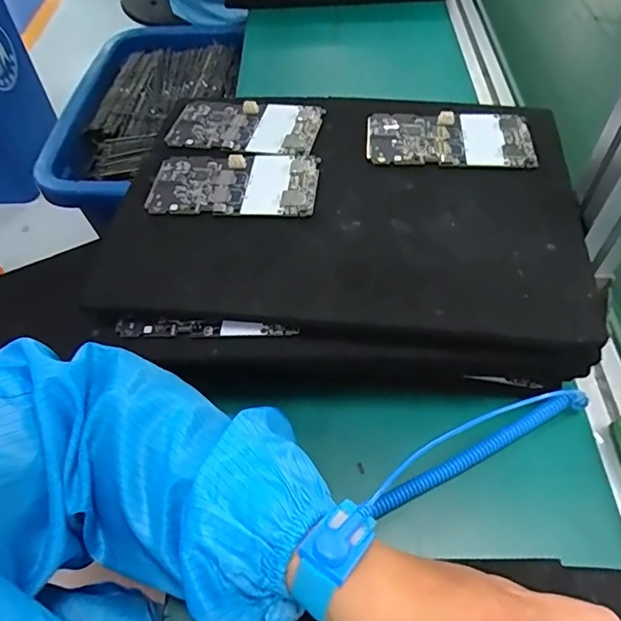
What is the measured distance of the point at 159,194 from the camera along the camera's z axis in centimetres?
38.7

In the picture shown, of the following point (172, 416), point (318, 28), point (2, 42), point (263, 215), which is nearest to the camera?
point (172, 416)

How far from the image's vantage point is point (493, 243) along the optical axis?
34.6cm

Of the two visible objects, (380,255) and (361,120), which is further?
(361,120)

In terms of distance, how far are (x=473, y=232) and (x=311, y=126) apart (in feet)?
0.545

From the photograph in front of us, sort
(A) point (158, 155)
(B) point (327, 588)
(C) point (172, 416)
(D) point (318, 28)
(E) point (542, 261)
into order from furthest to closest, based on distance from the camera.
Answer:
(D) point (318, 28) → (A) point (158, 155) → (E) point (542, 261) → (C) point (172, 416) → (B) point (327, 588)

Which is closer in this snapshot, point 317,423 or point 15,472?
point 15,472

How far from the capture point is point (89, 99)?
2.543 feet

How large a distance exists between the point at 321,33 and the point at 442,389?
56.4cm

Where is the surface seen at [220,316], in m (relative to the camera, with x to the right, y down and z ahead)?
(-0.062, 0.004, 0.338)

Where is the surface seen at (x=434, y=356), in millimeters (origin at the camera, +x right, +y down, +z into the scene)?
(82, 30, 328)

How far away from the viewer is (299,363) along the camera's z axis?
34.5 centimetres

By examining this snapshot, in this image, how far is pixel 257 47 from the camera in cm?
65.8

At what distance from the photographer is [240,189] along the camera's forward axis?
384 mm

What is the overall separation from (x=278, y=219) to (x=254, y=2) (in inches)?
22.05

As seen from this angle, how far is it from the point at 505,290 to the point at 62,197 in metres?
0.581

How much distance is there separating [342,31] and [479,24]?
0.194 metres

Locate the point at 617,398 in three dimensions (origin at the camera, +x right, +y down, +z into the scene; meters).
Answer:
(0.232, 0.067, 0.376)

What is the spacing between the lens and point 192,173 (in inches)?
15.73

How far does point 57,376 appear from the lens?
0.284 metres

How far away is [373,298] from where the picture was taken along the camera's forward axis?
325mm

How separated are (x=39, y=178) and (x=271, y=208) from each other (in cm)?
48.1

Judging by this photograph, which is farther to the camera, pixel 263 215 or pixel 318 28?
pixel 318 28
